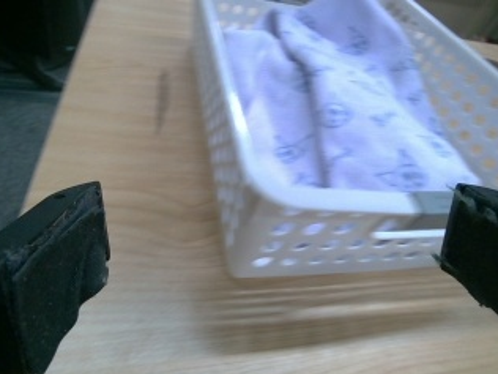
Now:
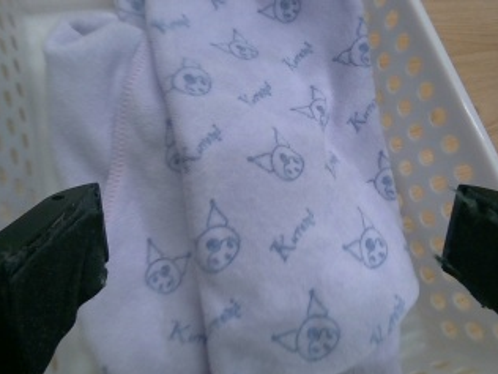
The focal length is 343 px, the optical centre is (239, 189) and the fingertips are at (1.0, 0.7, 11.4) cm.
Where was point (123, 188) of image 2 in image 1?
[260, 108]
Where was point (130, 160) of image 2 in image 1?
[266, 92]
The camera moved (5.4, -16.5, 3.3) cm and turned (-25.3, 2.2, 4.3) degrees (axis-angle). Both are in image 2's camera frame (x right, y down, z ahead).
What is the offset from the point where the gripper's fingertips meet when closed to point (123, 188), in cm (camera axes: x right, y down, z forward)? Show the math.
Match in image 1: (260, 108)
Lens distortion: small
With the camera's turn undone = (260, 108) rotated by (25.3, -2.2, -4.3) degrees = (236, -86)
Parallax in y = -86 - 188 = -274 px
Pixels from centre = -86 - 189 = -275 px
Depth = (focal length · move down - pixels from centre · move ahead) / parallax = (343 · (-16.5) - (-275) · 3.3) / (-274) = (-5659.5 - (-907.5)) / (-274) = -4752 / (-274) = 17.3 cm
Right of the camera = (x - centre x) · depth / focal length = (123 - 239) · 17.3 / 343 = -5.9 cm
Down from the camera = (y - centre y) · depth / focal length = (188 - 189) · 17.3 / 343 = -0.1 cm
From the fingertips = (right, down, depth) - fingertips = (-5.9, -0.1, 17.3) - (1.0, 0.7, 11.4) = (-6.9, -0.8, 5.9) cm
Would the fingertips close on that exact spot? no
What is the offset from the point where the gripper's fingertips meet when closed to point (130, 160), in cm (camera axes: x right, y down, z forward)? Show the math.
Match in image 1: (266, 92)
Lens distortion: small
With the camera's turn undone = (266, 92) rotated by (25.3, -2.2, -4.3) degrees = (242, -111)
Parallax in y = -111 - 160 = -271 px
Pixels from centre = -111 - 189 = -300 px
Depth = (focal length · move down - pixels from centre · move ahead) / parallax = (343 · (-16.5) - (-300) · 3.3) / (-271) = (-5659.5 - (-990)) / (-271) = -4669.5 / (-271) = 17.2 cm
Right of the camera = (x - centre x) · depth / focal length = (130 - 239) · 17.2 / 343 = -5.5 cm
Down from the camera = (y - centre y) · depth / focal length = (160 - 189) · 17.2 / 343 = -1.5 cm
From the fingertips = (right, down, depth) - fingertips = (-5.5, -1.5, 17.2) - (1.0, 0.7, 11.4) = (-6.5, -2.2, 5.8) cm
Would the fingertips close on that exact spot? no
